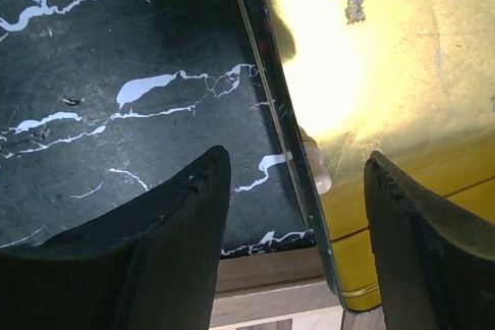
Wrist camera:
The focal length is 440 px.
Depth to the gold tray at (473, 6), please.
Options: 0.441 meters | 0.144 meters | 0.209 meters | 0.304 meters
0.209 meters
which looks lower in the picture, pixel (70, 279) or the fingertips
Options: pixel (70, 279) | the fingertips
pixel (70, 279)
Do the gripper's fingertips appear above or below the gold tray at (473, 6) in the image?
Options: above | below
below
